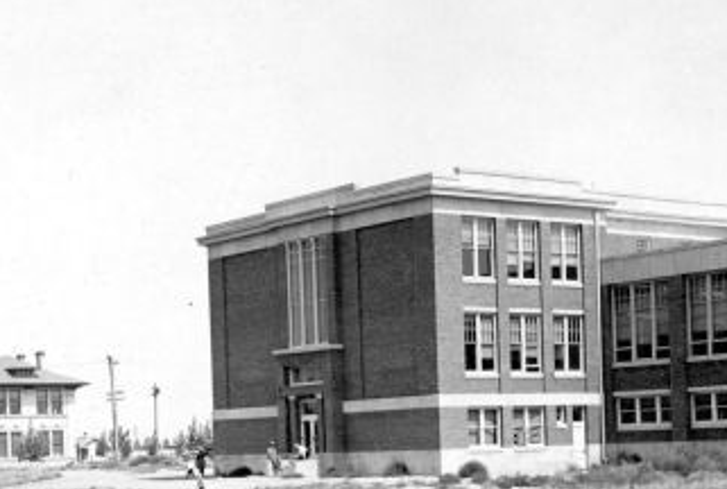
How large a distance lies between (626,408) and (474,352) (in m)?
9.17

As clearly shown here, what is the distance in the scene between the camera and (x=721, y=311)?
182ft

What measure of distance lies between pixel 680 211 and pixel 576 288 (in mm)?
10369

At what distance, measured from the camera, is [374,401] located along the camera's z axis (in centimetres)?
5531

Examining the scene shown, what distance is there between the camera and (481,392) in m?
53.7

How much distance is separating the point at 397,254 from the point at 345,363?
5550 millimetres

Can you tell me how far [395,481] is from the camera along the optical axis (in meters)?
48.7

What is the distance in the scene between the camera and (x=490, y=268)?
181 ft

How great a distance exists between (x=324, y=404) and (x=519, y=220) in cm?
1111

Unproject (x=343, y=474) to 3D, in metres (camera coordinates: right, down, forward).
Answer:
(-0.84, 9.47, 55.86)

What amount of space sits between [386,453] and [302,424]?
5.87m

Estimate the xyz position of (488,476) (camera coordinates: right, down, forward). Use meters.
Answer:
(4.66, 8.68, 50.59)

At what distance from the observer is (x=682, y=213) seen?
65.2 metres

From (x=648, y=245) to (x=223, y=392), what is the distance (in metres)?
21.2

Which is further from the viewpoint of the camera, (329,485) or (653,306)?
(653,306)

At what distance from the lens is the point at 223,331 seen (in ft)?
213

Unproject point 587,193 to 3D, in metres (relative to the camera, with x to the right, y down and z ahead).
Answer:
(9.53, -2.16, 58.11)

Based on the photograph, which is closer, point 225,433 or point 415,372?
point 415,372

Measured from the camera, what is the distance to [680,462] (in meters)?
47.8

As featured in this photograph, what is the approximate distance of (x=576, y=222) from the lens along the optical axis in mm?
57825
